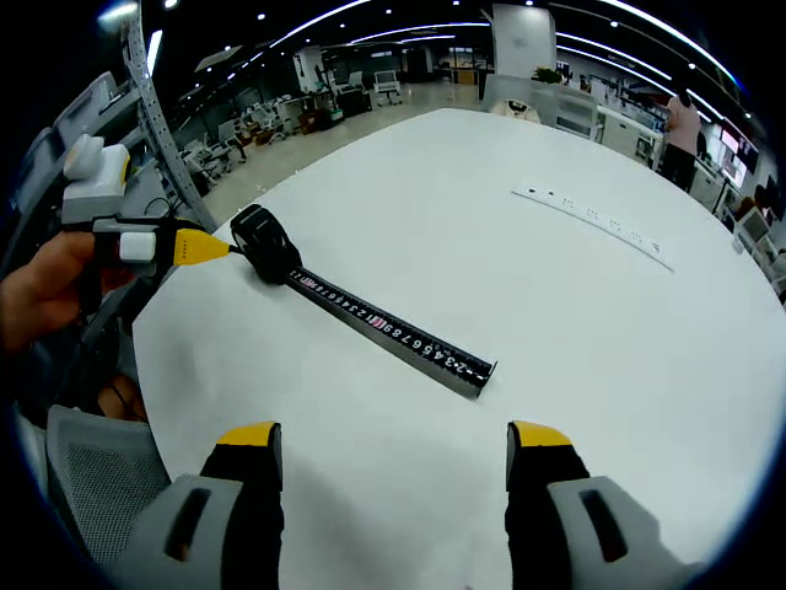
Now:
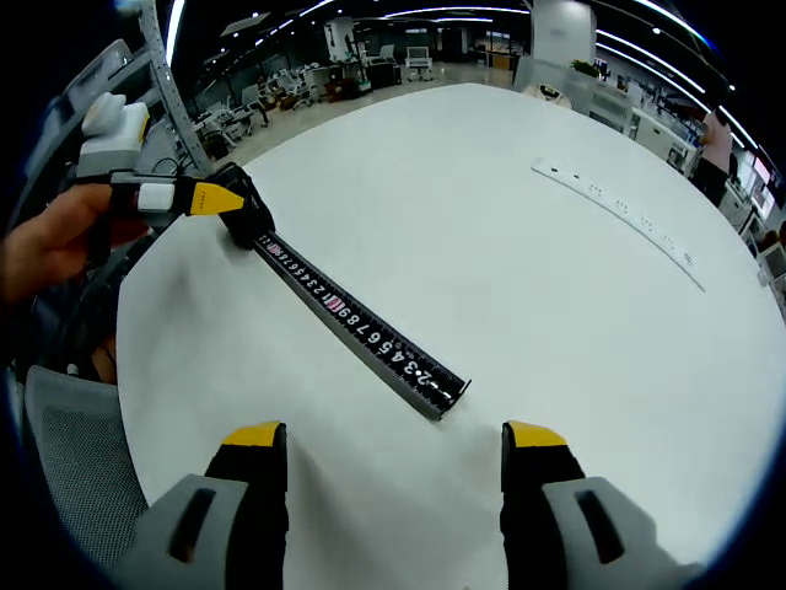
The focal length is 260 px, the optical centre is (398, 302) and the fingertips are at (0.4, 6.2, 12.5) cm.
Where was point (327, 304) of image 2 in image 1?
[371, 323]
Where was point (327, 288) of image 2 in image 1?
[368, 311]
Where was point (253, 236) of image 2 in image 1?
[283, 272]
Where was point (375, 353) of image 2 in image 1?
[421, 355]
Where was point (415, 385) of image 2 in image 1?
[456, 373]
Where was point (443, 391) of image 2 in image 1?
[477, 374]
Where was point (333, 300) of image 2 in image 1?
[375, 320]
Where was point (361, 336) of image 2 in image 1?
[406, 344]
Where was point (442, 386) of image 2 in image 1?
[475, 371]
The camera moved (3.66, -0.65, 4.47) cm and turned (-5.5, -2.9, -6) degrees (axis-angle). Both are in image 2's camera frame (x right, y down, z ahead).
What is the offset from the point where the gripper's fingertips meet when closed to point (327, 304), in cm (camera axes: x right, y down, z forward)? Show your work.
In image 1: (371, 323)
Lens distortion: small
Without the rotation = (371, 323) rotated by (5.5, 2.9, 6) degrees = (384, 296)
Disparity in x = 384 − 327 = 57 px
Pixels from centre = 384 − 398 = -14 px
Depth = (focal length × move right − pixels from centre × move ahead) / disparity = (260 × 3.66 − (-14) × 4.47) / 57 = (951.6 − (-62.58)) / 57 = 1014.18 / 57 = 17.8 cm
Right of the camera ≈ -5.0 cm
Down from the camera ≈ 0.1 cm
Offset = (right, down, depth) − fingertips = (-5.0, 0.1, 17.8) − (0.4, 6.2, 12.5) = (-5.4, -6.1, 5.3) cm
Between the fingers? no
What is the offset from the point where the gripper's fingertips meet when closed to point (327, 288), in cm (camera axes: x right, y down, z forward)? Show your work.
In image 1: (368, 311)
Lens distortion: small
Without the rotation = (368, 311) rotated by (5.5, 2.9, 6) degrees = (382, 284)
Disparity in x = 382 − 327 = 55 px
Pixels from centre = 382 − 398 = -16 px
Depth = (focal length × move right − pixels from centre × move ahead) / disparity = (260 × 3.66 − (-16) × 4.47) / 55 = (951.6 − (-71.52)) / 55 = 1023.12 / 55 = 18.6 cm
Right of the camera = (x − centre x) × depth / focal length = (327 − 398) × 18.6 / 260 = -5.1 cm
Down from the camera = (y − centre y) × depth / focal length = (288 − 302) × 18.6 / 260 = -1.0 cm
Offset = (right, down, depth) − fingertips = (-5.1, -1.0, 18.6) − (0.4, 6.2, 12.5) = (-5.5, -7.2, 6.1) cm
Between the fingers? no
